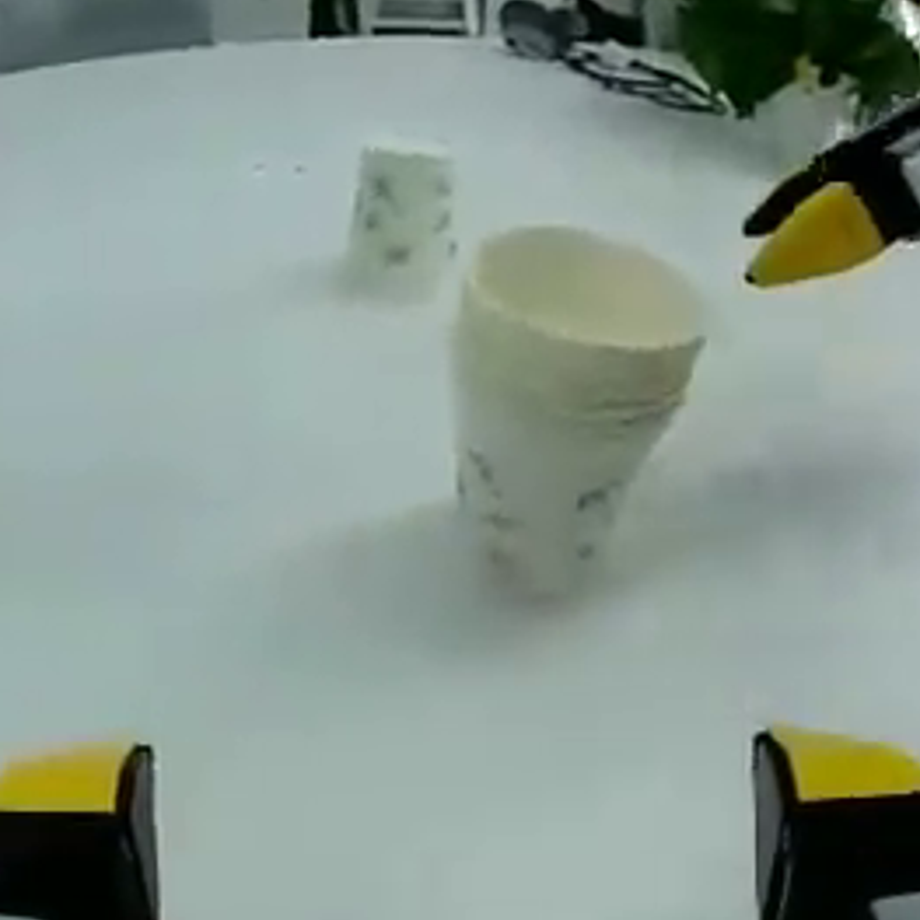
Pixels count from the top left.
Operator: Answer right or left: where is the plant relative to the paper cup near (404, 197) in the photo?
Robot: Right.
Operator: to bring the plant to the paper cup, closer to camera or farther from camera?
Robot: Closer.
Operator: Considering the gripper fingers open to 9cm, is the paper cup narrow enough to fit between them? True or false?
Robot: True.
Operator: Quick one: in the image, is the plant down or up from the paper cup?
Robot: Up.
